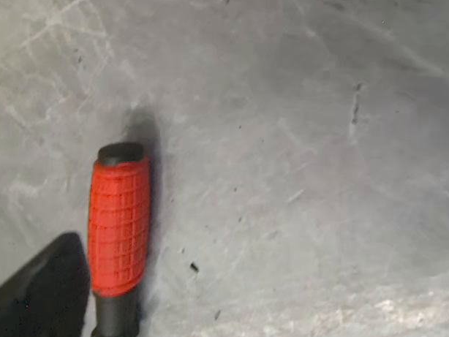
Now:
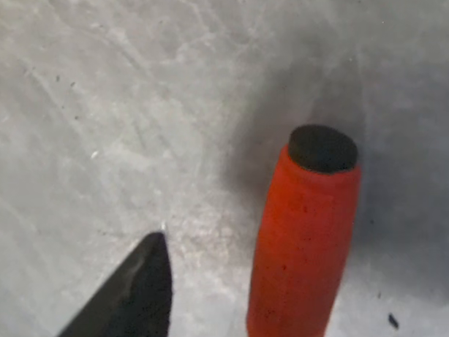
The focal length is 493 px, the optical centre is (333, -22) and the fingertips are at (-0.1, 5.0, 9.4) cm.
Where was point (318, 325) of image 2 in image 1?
[130, 267]
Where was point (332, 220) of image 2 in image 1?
[129, 196]
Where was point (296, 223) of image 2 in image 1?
[105, 202]
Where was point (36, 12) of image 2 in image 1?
out of view
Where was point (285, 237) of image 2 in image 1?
[100, 213]
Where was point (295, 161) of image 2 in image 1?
[100, 163]
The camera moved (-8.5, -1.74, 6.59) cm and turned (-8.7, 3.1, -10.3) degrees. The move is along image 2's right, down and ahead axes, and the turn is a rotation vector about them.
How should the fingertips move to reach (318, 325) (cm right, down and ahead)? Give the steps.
Match in image 1: (130, 267)
Lens distortion: small
Without the rotation = (130, 267) rotated by (8.7, -3.1, 10.3) degrees = (73, 140)
Disparity in x = 73 - 318 = -245 px
Pixels from centre = 73 - 333 = -260 px
Depth = (focal length * move right - pixels from centre * move ahead) / disparity = (493 * (-8.5) - (-260) * 6.59) / (-245) = (-4190.5 - (-1713.4)) / (-245) = -2477.1 / (-245) = 10.1 cm
Right of the camera ~ -0.3 cm
Down from the camera ~ 6.7 cm
From the fingertips = (right, down, depth) - fingertips = (-0.3, 6.7, 10.1) - (-0.1, 5.0, 9.4) = (-0.2, 1.7, 0.7) cm
If I closed now, would that point be between the fingertips? maybe
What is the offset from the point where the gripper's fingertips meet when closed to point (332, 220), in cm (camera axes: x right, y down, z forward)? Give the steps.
Match in image 1: (129, 196)
Lens distortion: small
Without the rotation = (129, 196) rotated by (8.7, -3.1, 10.3) degrees = (79, 76)
Disparity in x = 79 - 332 = -253 px
Pixels from centre = 79 - 333 = -254 px
Depth = (focal length * move right - pixels from centre * move ahead) / disparity = (493 * (-8.5) - (-254) * 6.59) / (-253) = (-4190.5 - (-1673.86)) / (-253) = -2516.64 / (-253) = 9.9 cm
Right of the camera ~ 0.0 cm
Down from the camera ~ 4.6 cm
From the fingertips = (right, down, depth) - fingertips = (0.0, 4.6, 9.9) - (-0.1, 5.0, 9.4) = (0.1, -0.4, 0.5) cm
If I closed now, would that point be between the fingertips? maybe
